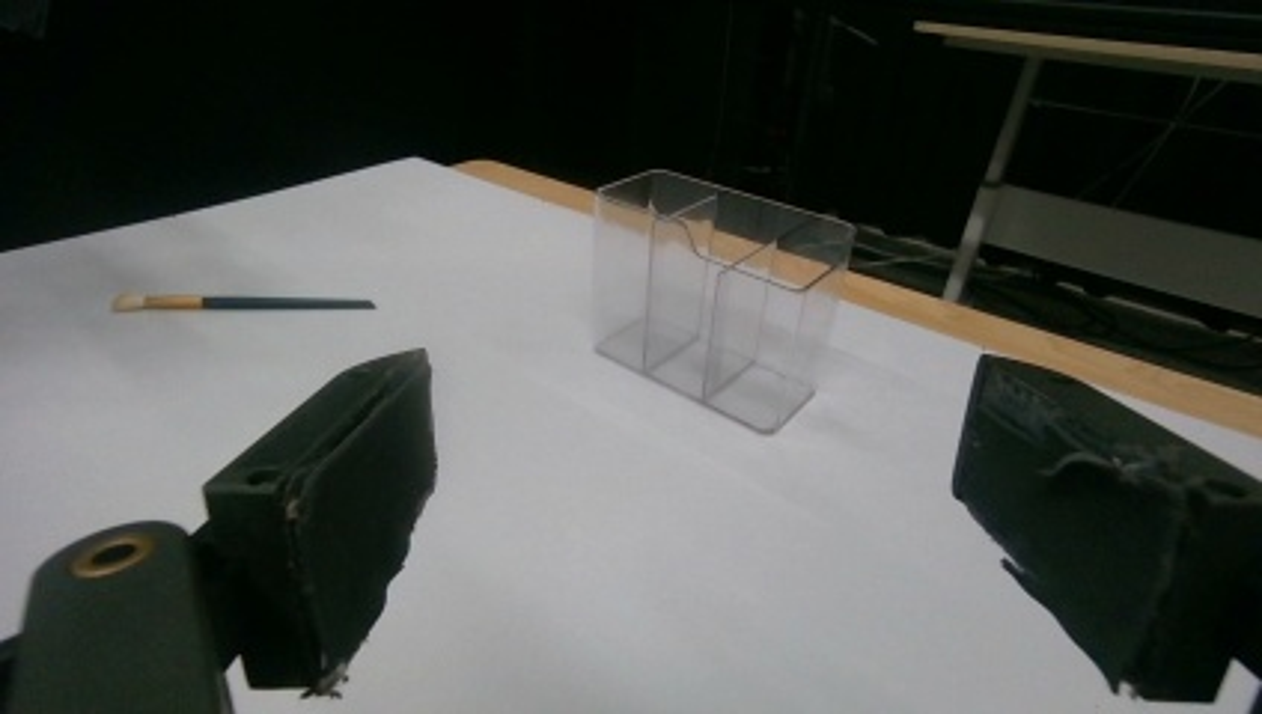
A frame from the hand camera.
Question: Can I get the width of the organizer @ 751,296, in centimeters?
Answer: 13 centimeters

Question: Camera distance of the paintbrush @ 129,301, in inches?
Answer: 17 inches

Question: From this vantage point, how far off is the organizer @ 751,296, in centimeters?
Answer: 31 centimeters

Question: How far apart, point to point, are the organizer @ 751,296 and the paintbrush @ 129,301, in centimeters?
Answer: 40 centimeters

